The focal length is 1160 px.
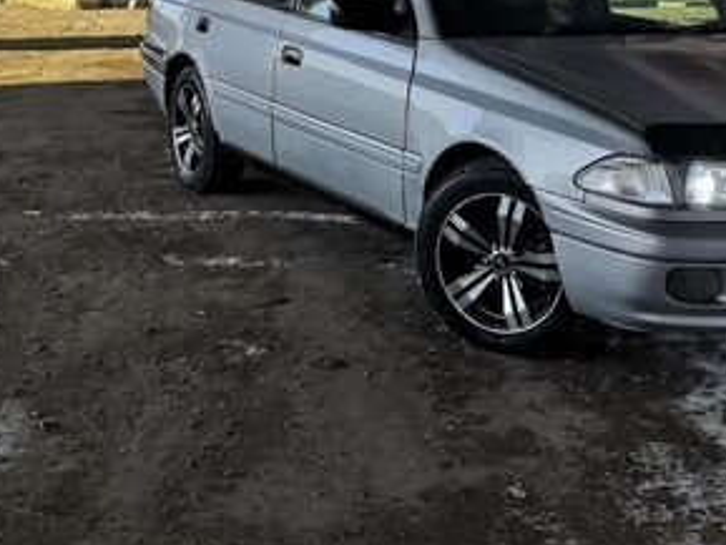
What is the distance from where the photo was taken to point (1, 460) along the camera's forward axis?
354 centimetres

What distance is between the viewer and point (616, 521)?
10.2 ft

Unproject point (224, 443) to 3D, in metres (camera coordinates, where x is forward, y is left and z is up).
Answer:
(3.62, 0.41, -0.51)

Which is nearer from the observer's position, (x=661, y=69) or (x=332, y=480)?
(x=332, y=480)

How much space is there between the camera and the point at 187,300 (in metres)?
4.92

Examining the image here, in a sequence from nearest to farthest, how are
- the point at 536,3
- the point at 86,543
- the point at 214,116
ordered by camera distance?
the point at 86,543 < the point at 536,3 < the point at 214,116

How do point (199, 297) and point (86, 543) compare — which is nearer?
point (86, 543)

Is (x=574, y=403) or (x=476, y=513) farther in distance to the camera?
(x=574, y=403)

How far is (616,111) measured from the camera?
3.66 m

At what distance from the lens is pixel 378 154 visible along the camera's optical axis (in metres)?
4.68

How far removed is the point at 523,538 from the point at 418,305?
187 centimetres

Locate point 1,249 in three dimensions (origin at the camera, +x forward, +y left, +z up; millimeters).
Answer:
(5685, 1679, 116)

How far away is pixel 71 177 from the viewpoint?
7.23 m

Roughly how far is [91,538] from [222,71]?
3.31m

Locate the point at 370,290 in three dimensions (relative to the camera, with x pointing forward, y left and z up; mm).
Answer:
(5003, -37, -73)

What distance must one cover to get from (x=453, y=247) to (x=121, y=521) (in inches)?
63.8

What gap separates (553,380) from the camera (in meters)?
4.02

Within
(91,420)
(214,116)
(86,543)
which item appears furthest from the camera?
(214,116)

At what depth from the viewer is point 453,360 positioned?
422 centimetres

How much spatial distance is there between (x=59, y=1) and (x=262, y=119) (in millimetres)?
16224

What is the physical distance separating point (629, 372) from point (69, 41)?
12603 mm

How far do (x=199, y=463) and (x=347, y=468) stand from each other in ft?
1.42

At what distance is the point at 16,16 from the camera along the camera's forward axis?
18904 millimetres
